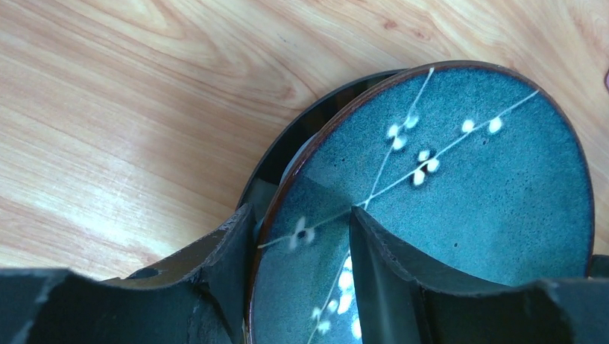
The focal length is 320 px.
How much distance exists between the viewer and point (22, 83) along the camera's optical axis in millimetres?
139

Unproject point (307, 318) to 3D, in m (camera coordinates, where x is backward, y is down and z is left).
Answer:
(-0.146, 0.067, -0.001)

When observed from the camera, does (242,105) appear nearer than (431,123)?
No

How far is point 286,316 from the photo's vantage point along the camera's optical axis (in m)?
0.139

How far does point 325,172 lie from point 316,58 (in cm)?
8.1

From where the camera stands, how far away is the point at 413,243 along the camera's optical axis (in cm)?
17.2

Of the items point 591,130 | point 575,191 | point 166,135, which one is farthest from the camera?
point 591,130

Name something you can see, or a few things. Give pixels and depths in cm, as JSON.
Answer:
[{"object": "top plate", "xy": [461, 186], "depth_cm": 17.3}]

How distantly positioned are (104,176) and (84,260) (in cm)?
4.3

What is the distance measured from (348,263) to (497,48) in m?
0.189

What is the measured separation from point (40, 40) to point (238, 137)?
94mm

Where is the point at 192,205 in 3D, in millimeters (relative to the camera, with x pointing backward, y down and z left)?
(-169, 18, 59)

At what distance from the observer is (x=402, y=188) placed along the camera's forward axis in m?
0.159

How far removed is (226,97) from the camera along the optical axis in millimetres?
168

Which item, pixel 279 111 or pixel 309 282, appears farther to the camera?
pixel 279 111

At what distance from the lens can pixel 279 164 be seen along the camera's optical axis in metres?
0.156

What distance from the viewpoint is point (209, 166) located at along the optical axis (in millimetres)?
169

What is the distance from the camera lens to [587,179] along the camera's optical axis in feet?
0.621
